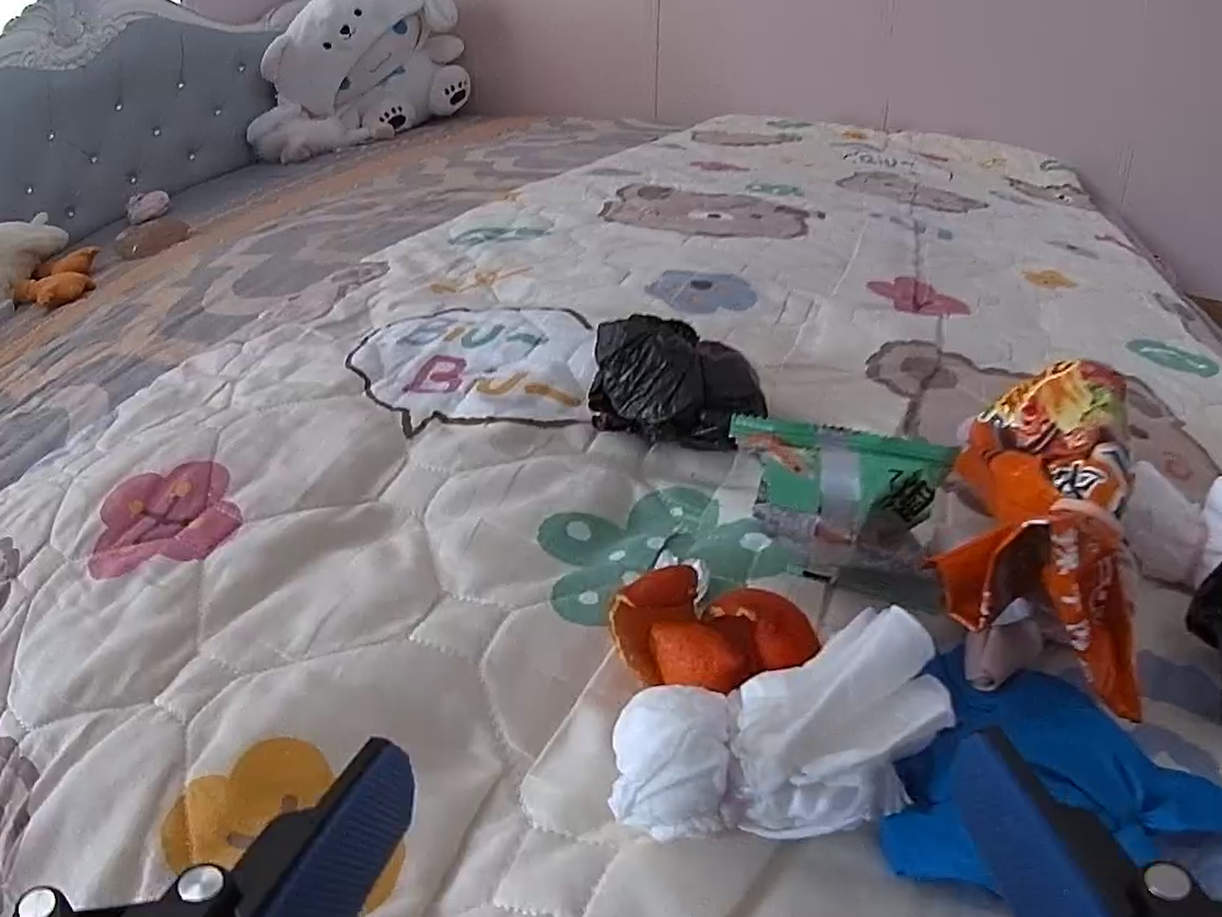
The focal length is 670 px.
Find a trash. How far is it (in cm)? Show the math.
Position in the image: (665, 383)
Edge pixels: (597, 372), (761, 392)
Span in pixels = √((761 - 597)² + (392 - 372)²) = 165 px
Actual span ≈ 7.3 cm
Distance from the camera = focal length · actual span / span in pixels = 670 · 7.3 / 165 = 29.6 cm
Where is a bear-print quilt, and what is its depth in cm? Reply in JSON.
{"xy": [367, 517], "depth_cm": 25.8}
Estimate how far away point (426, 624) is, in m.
0.213
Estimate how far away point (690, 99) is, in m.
1.462
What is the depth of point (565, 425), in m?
0.317
